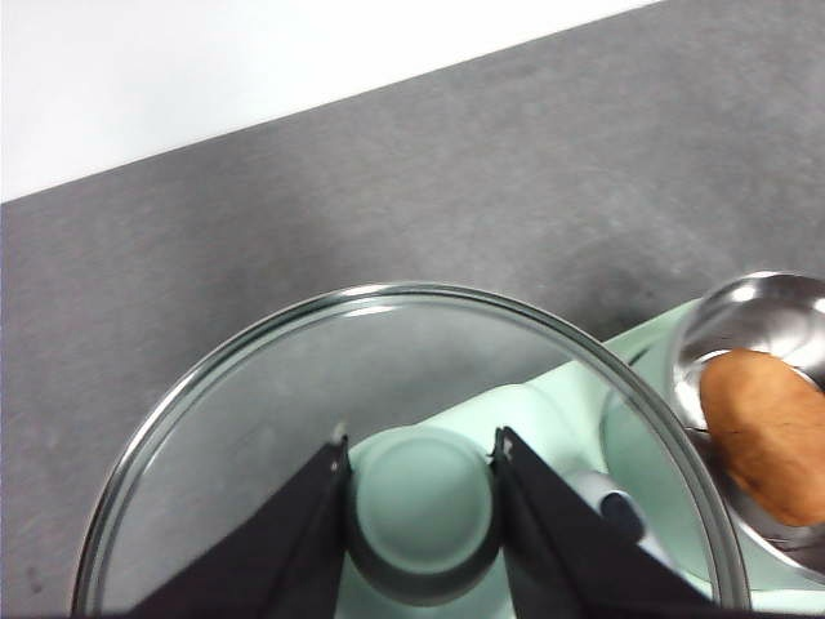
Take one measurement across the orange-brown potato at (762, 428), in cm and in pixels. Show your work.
True size ≈ 7.7 cm
Endpoints: (762, 353), (762, 506)
Apparent size = 506 − 353 = 153 px
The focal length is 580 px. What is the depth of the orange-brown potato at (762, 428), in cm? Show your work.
Distance = focal length × true size / apparent size = 580 × 7.7 / 153 = 29.2 cm
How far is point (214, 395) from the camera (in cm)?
16.7
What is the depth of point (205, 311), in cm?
43.2
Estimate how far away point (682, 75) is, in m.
0.581
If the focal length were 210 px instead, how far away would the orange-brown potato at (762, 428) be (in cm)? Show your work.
Distance = focal length × true size / apparent size = 210 × 7.7 / 153 = 10.6 cm
